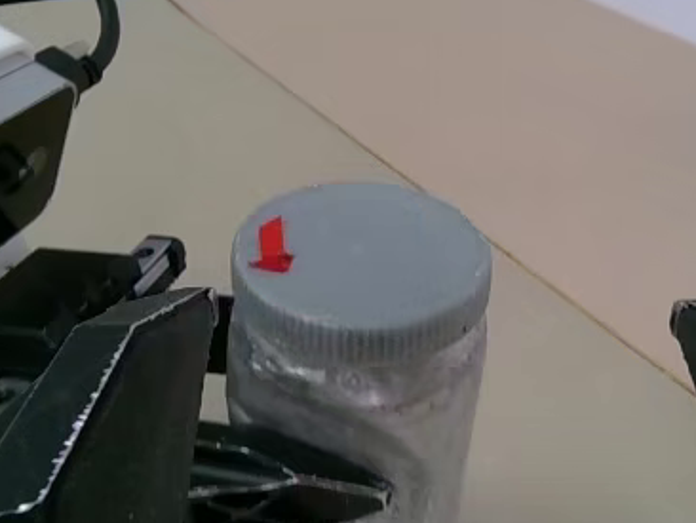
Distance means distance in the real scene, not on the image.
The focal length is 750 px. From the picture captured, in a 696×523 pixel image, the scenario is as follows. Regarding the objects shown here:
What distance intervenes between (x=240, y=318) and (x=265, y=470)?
30 mm

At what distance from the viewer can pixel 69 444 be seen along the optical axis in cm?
6.3

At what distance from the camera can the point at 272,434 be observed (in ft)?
0.497

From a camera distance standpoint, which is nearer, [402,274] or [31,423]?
[31,423]

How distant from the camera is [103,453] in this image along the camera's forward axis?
67 millimetres

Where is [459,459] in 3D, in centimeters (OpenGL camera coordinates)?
(2.5, -4.4, -16.5)

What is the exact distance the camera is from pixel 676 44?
665mm

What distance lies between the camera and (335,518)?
0.502 feet

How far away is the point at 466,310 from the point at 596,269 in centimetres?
26.6

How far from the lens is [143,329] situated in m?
0.079

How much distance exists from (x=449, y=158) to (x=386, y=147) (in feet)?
0.131

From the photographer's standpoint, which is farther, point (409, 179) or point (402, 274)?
point (409, 179)

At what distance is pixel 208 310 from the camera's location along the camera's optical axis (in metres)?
0.103

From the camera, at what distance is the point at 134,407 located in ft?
0.241

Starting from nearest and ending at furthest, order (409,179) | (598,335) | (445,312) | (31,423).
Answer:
(31,423)
(445,312)
(598,335)
(409,179)

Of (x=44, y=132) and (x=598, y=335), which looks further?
(x=598, y=335)

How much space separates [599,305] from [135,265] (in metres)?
0.235

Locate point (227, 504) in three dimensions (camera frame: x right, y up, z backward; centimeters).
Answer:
(-2.3, -4.7, -14.7)

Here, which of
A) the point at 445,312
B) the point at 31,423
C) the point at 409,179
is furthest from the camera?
the point at 409,179

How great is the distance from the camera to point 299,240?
0.146 meters

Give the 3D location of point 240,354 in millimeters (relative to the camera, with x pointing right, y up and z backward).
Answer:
(-21, -18, -148)

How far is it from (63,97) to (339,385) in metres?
0.090
